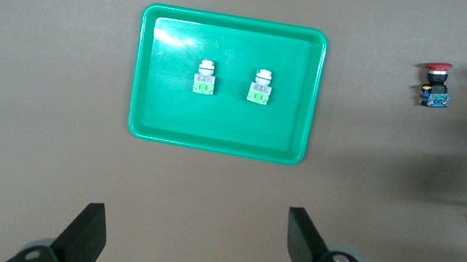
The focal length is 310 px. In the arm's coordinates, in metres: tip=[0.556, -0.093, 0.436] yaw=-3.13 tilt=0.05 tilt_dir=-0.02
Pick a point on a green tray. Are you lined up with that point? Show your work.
Green tray: pixel (220, 122)
Where the gripper would land: (223, 119)
Error right in the image ≈ -0.007 m
Error up in the image ≈ -0.005 m
Image right, in the arm's axes = (cos(yaw), sin(yaw)) = (cos(-3.13), sin(-3.13)) = (-1.000, -0.012)
Image up, in the arm's axes = (-sin(yaw), cos(yaw)) = (0.012, -1.000)
Move = error right * image right + error up * image up = -0.007 * (-1.000, -0.012) + (-0.005) * (0.012, -1.000) = (0.007, 0.005) m
Goal = tip + move = (0.556, -0.093) + (0.007, 0.005) = (0.563, -0.088) m
Distance to move = sqrt(0.007^2 + 0.005^2) = 0.009 m
Lined up (within 0.02 m)? 0.009 < 0.02, so yes
